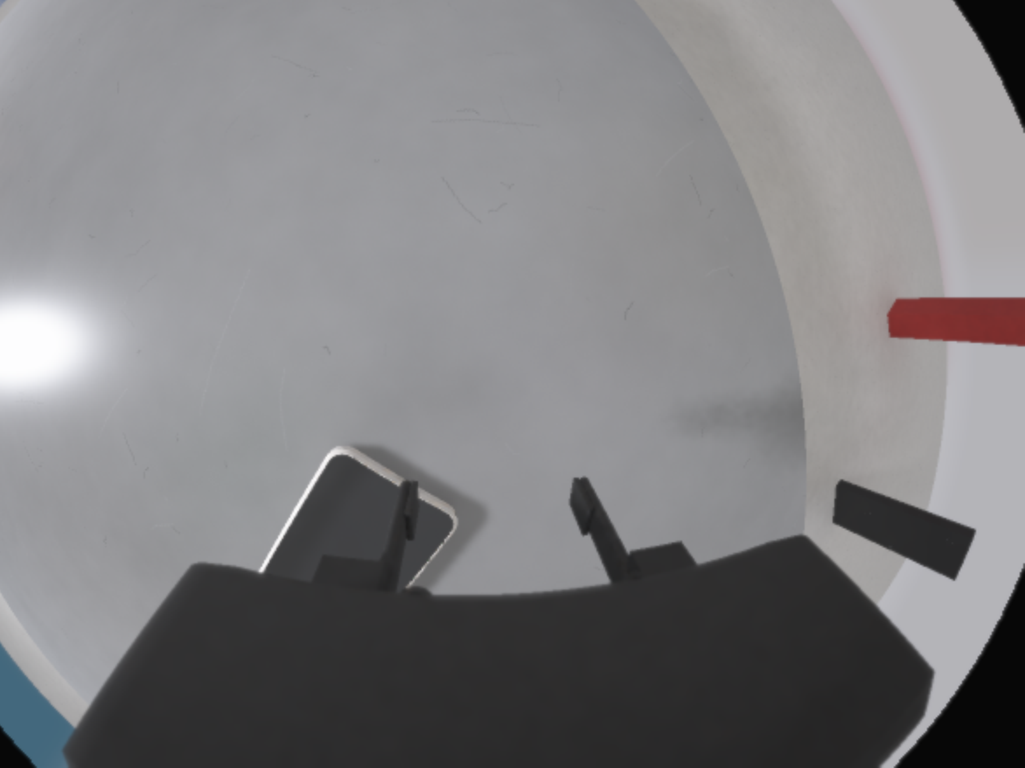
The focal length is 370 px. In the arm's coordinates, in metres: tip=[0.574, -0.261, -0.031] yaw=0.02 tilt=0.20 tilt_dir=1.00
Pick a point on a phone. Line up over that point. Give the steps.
Phone: at (355, 520)
Going straight down, the gripper lands at: (468, 433)
Error right in the picture ≈ -0.056 m
Error up in the picture ≈ -0.042 m
Picture right, in the arm's axes = (cos(yaw), sin(yaw)) = (cos(0.02), sin(0.02)) = (1.000, 0.020)
Picture up, in the arm's axes = (-sin(yaw), cos(yaw)) = (-0.020, 1.000)
Move = error right × picture right + error up × picture up = -0.056 × (1.000, 0.020) + (-0.042) × (-0.020, 1.000) = (-0.055, -0.043) m
Target = tip + move = (0.574, -0.261) + (-0.055, -0.043) = (0.519, -0.304) m
Length of the move = √((-0.055)² + (-0.043)²) = 0.070 m
Lined up before moving (within 0.02 m)? 0.070 ≥ 0.02, so no
